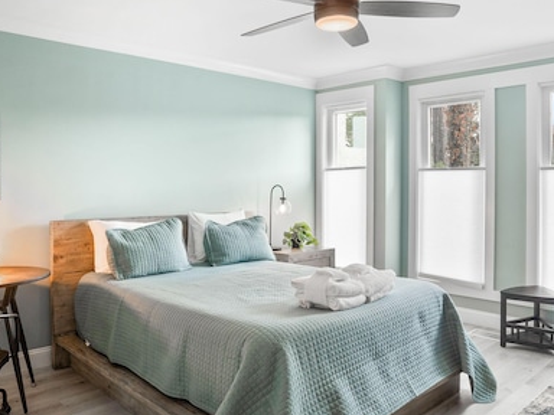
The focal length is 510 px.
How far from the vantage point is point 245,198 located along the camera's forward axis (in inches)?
206

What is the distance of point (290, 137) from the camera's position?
5635 millimetres

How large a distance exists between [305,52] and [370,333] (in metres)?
2.89

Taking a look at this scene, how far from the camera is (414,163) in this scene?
17.4 ft

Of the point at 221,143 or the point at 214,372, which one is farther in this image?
the point at 221,143

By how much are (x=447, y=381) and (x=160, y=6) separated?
10.1ft

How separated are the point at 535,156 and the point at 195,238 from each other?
3082 millimetres

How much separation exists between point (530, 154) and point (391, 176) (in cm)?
134

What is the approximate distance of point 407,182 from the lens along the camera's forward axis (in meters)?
5.36

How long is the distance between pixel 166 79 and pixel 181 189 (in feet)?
3.23

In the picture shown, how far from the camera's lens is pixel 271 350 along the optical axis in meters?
2.19

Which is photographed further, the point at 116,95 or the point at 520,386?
the point at 116,95

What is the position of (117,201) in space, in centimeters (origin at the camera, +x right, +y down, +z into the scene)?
(-133, -5, 429)

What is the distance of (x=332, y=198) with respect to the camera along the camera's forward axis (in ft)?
19.2

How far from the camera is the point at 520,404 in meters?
3.08

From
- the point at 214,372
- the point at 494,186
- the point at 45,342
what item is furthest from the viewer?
the point at 494,186

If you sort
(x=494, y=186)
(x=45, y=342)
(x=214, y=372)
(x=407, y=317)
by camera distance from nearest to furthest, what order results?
(x=214, y=372), (x=407, y=317), (x=45, y=342), (x=494, y=186)

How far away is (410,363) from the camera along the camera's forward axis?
9.12ft

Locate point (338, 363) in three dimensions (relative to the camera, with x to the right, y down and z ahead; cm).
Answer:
(30, 75, 239)

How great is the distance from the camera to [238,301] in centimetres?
290

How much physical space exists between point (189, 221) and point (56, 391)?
5.58ft

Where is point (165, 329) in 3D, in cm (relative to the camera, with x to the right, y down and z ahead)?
(-62, 68, 281)

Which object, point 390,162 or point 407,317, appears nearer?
point 407,317
